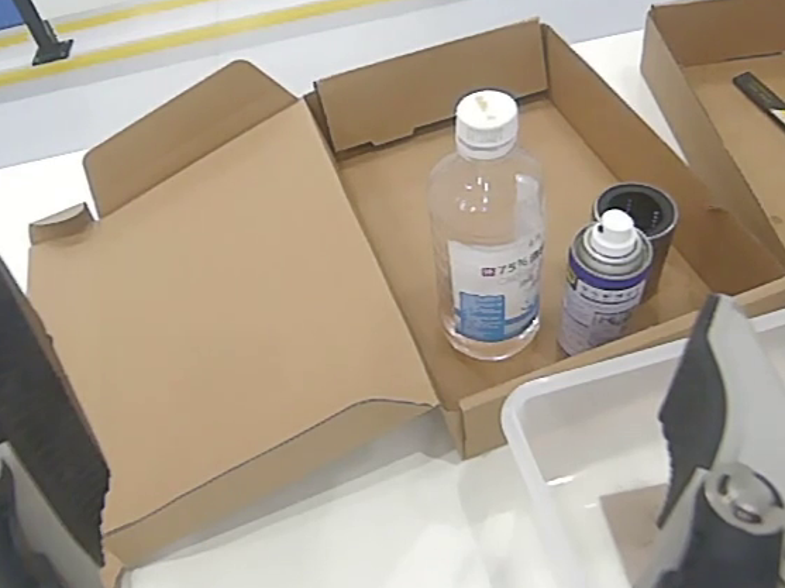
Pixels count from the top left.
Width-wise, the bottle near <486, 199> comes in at 60 mm.
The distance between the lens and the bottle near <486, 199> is 351 mm.
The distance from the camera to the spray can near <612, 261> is 363 mm.
